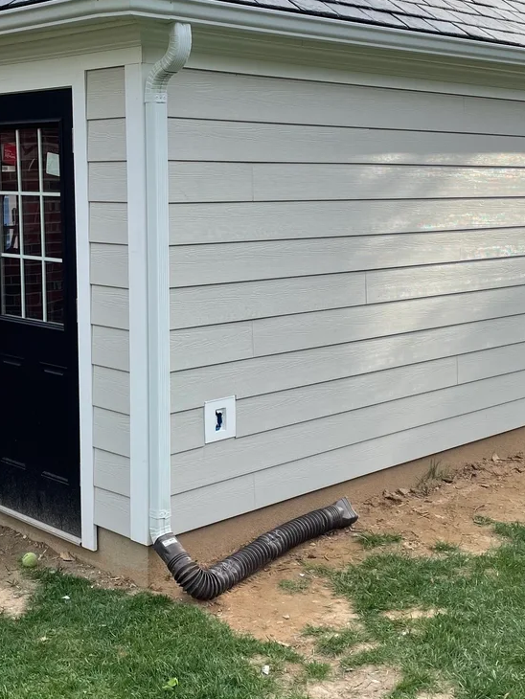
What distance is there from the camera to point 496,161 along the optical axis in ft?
21.4

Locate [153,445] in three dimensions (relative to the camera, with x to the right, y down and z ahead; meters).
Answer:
(-0.49, 0.43, 4.59)

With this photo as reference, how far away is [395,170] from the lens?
574 cm

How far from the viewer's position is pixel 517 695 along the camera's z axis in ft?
12.2

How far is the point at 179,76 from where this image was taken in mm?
4432

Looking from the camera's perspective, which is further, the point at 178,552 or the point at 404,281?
the point at 404,281

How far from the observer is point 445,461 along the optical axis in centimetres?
654

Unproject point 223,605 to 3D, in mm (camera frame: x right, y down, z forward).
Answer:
(-175, 1150, 4599)

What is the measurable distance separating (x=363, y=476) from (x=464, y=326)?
1.26 m

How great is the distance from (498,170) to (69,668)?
13.9ft

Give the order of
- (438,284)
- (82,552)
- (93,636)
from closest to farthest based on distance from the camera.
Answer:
1. (93,636)
2. (82,552)
3. (438,284)

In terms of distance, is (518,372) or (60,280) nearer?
(60,280)

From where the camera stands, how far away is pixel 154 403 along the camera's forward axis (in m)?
4.56

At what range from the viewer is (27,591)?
188 inches

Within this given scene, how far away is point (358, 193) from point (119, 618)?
2.58 meters

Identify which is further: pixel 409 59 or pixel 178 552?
pixel 409 59

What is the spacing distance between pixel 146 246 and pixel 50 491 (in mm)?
1506

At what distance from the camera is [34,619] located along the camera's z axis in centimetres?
443

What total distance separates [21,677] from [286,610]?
126 centimetres

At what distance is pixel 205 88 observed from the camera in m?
4.56

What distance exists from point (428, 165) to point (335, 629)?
2.88 m

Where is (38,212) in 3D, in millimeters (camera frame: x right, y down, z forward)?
(-1126, -693, 5036)

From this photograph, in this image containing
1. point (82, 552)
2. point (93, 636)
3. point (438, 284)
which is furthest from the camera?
point (438, 284)
